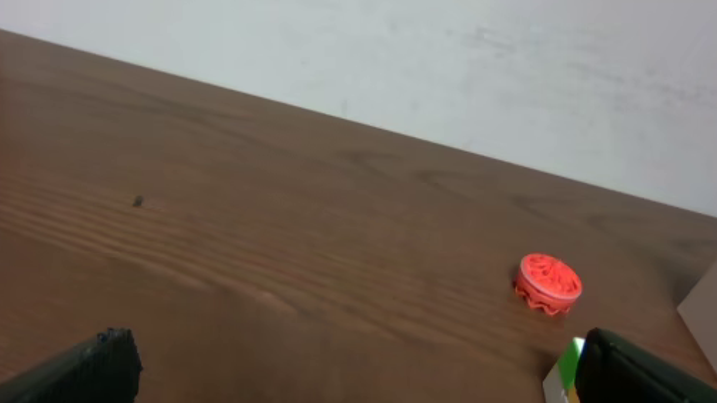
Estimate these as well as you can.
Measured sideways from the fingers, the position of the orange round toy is 162 mm to the right.
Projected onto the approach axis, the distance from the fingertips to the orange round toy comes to 234 mm.
